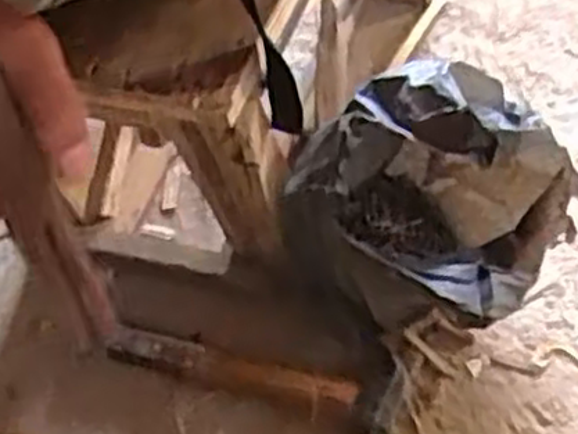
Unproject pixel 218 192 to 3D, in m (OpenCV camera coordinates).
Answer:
(-0.044, -0.016, 0.638)

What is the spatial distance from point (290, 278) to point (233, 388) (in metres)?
0.085

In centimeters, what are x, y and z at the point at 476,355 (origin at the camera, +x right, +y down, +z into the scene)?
(12.9, 9.6, 66.1)

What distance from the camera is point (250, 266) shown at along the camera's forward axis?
702 millimetres

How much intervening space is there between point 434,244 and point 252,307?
13.7 centimetres

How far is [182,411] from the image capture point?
26.95 inches

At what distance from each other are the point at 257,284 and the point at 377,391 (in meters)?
0.117

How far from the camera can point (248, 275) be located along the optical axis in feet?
2.303

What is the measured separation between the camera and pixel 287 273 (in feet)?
2.276

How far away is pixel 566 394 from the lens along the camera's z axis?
0.634 m

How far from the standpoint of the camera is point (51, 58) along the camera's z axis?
395mm

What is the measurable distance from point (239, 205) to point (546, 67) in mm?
295

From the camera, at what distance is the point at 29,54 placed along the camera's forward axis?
15.48 inches

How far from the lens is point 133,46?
59.3cm

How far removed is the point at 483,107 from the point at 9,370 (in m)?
0.401

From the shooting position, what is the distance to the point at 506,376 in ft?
2.130

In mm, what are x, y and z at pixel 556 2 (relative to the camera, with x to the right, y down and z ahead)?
(231, -186, 814)

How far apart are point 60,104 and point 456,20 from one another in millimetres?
500
